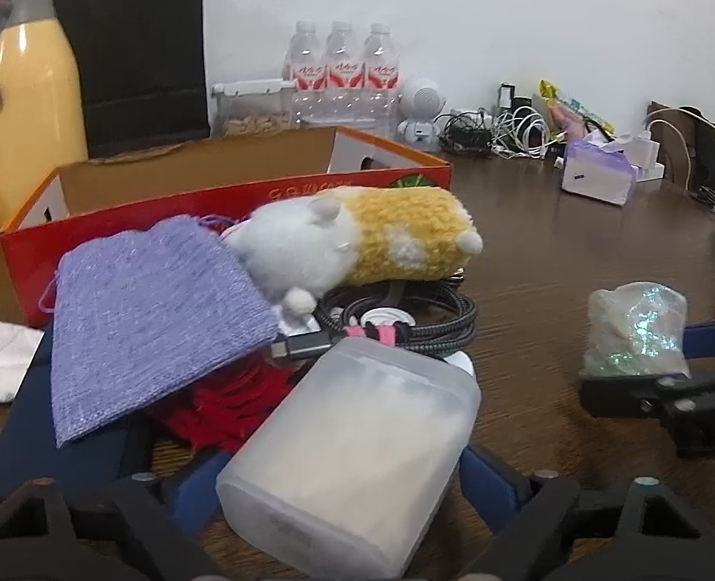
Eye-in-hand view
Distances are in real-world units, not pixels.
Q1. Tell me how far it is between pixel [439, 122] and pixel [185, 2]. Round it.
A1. 48 cm

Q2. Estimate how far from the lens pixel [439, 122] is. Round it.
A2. 80 cm

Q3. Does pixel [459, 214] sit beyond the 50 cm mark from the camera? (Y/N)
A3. N

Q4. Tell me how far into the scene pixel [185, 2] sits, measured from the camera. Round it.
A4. 51 cm

